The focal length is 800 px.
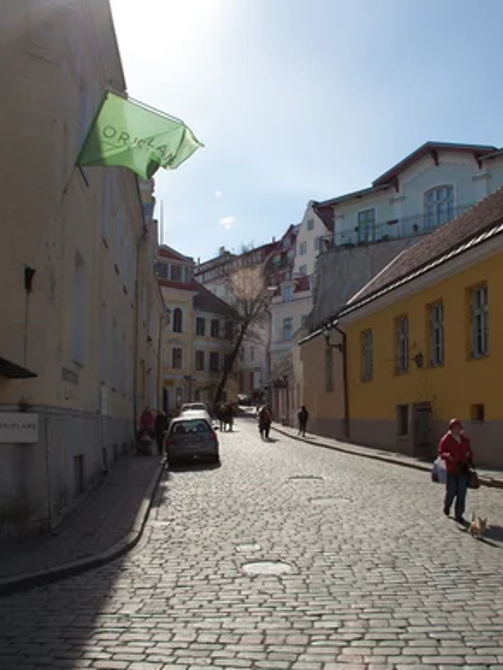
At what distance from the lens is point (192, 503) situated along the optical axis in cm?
1499

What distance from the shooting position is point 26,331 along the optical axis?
36.4 feet

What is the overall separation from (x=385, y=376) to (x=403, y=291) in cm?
412

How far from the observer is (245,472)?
2111cm

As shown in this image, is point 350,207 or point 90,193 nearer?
point 90,193

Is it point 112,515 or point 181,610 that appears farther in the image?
point 112,515

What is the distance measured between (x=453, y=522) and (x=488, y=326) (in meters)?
9.08

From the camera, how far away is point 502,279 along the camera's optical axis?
18.9m

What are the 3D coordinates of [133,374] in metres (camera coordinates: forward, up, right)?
(29.40, -1.44, -4.32)

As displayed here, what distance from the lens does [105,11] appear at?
52.4 ft

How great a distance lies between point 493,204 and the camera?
2361 centimetres

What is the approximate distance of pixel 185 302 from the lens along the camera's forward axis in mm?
73330

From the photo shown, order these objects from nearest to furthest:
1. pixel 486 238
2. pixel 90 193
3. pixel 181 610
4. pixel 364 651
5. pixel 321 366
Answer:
pixel 364 651, pixel 181 610, pixel 90 193, pixel 486 238, pixel 321 366

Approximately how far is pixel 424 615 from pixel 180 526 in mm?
6042

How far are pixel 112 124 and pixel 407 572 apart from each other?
25.0 feet

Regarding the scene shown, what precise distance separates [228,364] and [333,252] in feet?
70.8

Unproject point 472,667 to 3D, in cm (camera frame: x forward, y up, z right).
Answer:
(546, -227, 151)

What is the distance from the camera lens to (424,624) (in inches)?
256

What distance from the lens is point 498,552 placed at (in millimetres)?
9616

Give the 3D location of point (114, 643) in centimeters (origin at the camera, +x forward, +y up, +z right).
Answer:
(630, -239, -106)

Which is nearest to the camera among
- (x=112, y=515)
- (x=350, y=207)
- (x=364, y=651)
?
(x=364, y=651)

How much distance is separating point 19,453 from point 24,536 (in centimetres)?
111

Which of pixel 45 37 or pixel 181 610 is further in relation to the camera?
pixel 45 37
